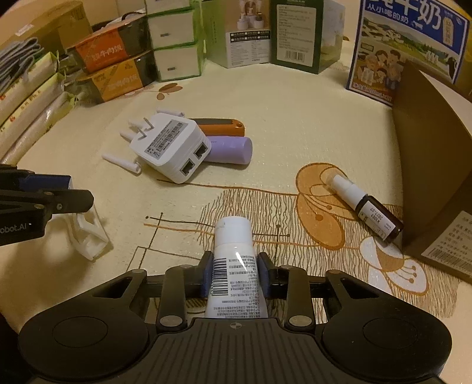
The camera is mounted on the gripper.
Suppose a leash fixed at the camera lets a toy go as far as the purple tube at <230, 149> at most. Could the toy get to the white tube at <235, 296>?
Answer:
Yes
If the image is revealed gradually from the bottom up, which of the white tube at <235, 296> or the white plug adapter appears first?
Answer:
The white tube
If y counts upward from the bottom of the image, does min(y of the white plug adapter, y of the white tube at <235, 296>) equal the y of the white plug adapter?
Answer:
No
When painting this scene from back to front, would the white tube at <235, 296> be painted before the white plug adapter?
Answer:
No
